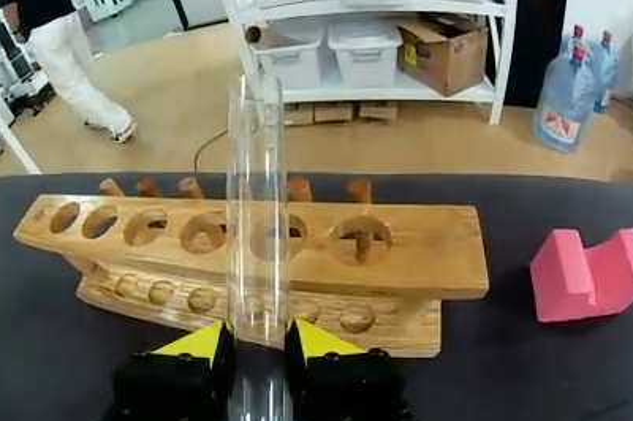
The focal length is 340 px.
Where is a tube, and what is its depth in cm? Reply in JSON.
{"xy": [260, 410], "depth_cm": 9.5}
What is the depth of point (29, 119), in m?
2.86
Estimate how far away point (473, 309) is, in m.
0.16
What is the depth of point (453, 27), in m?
1.11
